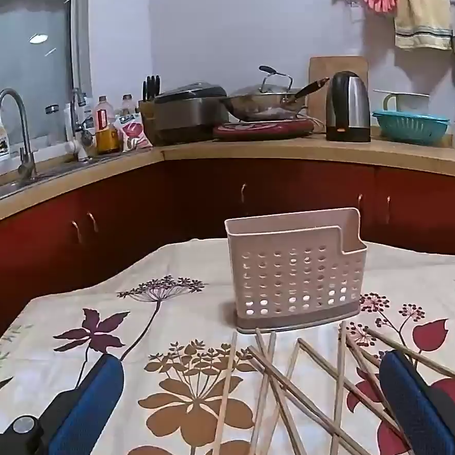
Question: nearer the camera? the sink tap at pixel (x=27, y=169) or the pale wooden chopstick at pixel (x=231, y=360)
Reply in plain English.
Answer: That's the pale wooden chopstick.

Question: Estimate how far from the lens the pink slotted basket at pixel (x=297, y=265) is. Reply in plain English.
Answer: Around 39 centimeters.

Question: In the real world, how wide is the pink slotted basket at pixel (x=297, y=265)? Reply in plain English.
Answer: That'd be about 18 centimeters.

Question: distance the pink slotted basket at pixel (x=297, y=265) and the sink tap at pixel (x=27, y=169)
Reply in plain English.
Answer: About 113 centimeters, straight-line.

